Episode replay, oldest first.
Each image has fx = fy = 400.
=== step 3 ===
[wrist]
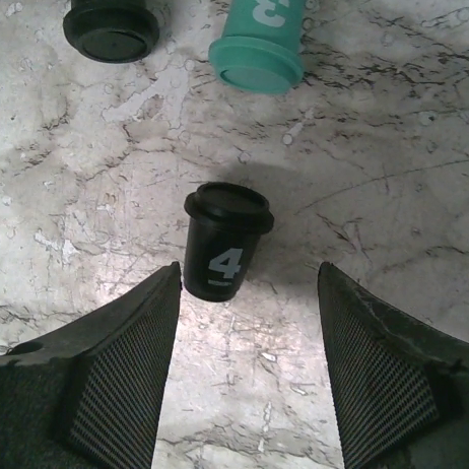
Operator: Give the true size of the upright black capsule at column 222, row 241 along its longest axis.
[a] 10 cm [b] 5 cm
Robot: [b]
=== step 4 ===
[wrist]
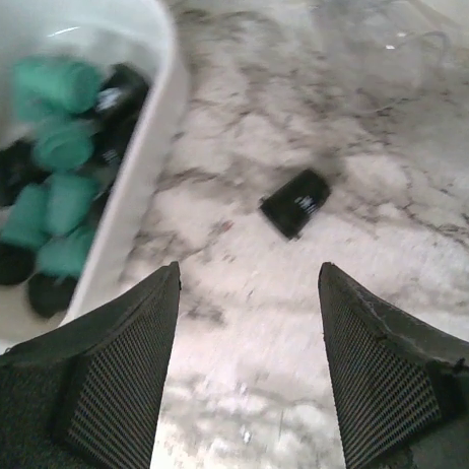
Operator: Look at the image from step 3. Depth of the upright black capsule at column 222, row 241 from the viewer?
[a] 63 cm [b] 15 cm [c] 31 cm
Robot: [b]
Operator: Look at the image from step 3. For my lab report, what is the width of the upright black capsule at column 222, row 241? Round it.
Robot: 3 cm.
